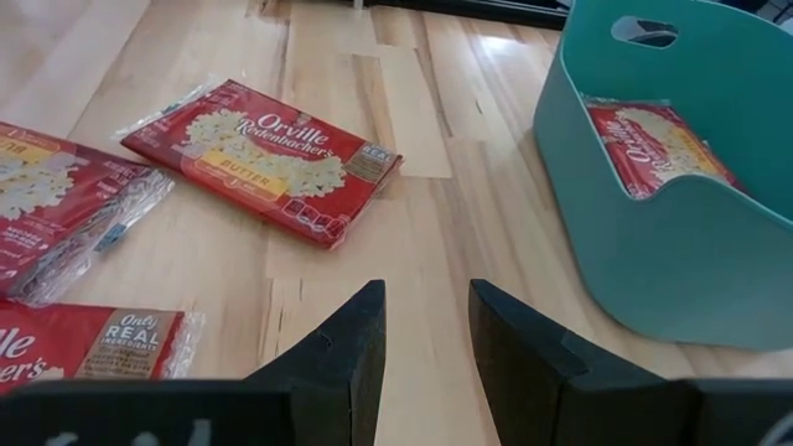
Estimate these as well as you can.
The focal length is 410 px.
How big is the sideways gap from the hand to the red popcorn bag at (295,169), and which way in inches? Roughly is fine. Spell it out.
Three inches left

How big is the sideways gap from the hand to the teal basket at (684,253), and which way in inches? Roughly is fine. Spell it out.
Five inches right

would 10 inches of forward travel leave the gripper short of the red popcorn bag at (295,169)
No

